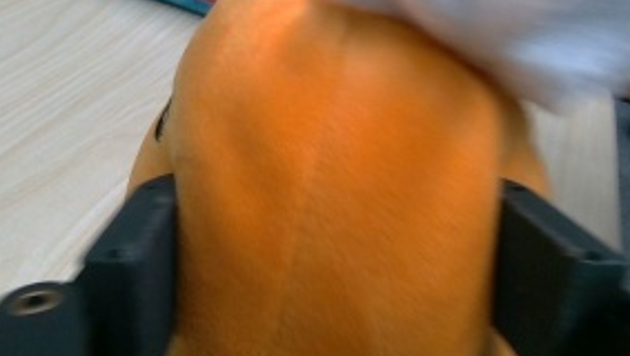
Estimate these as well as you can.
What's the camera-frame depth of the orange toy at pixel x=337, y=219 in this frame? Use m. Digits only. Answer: 0.077
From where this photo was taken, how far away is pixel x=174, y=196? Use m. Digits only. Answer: 0.084
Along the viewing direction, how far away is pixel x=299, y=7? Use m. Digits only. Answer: 0.091
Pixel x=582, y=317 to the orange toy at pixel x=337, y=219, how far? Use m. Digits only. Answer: 0.038
